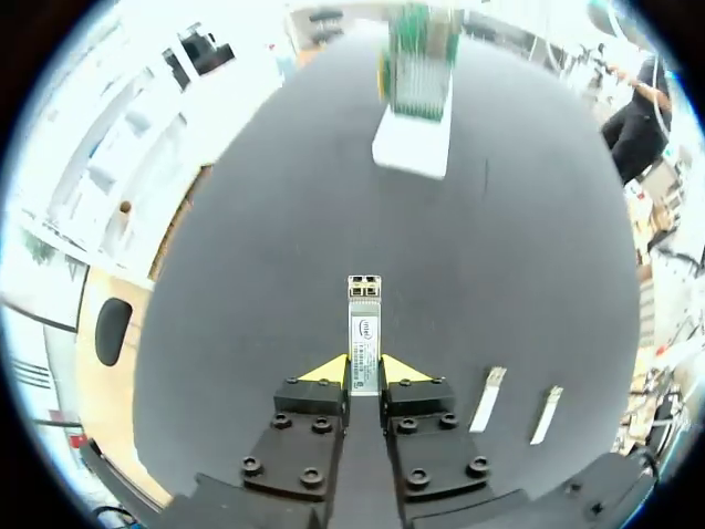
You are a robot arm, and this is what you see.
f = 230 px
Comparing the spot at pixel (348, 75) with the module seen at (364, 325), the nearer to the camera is the module seen at (364, 325).
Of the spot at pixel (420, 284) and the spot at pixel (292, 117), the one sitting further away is the spot at pixel (292, 117).
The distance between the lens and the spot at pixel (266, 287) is 202 mm.
